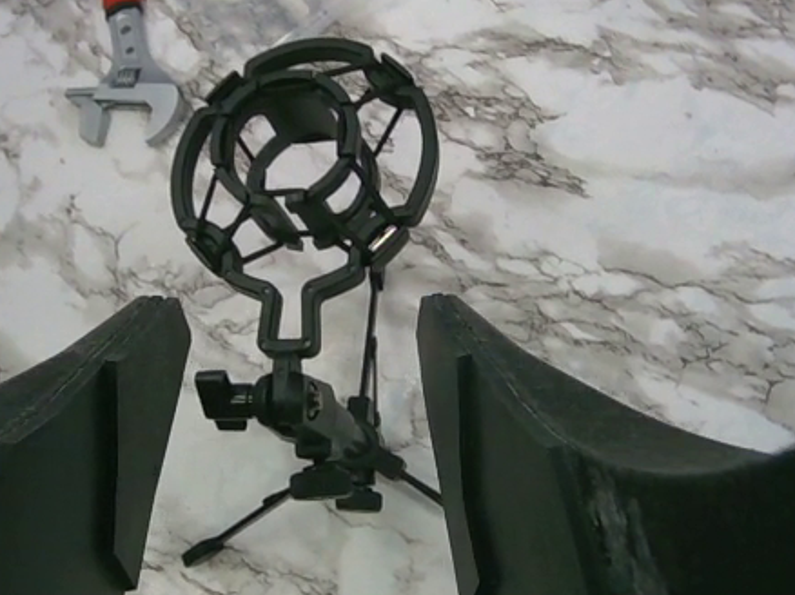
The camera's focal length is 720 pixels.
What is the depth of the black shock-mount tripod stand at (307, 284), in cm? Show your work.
True span ≈ 16.5 cm
Endpoints: (300, 43), (314, 500)
Apparent span = √((314 - 300)² + (500 - 43)²) = 457 px
Distance from the camera = focal length · true span / apparent span = 720 · 16.5 / 457 = 26.0 cm
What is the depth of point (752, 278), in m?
0.384
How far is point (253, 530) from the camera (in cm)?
38.4
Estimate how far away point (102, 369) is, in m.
0.103
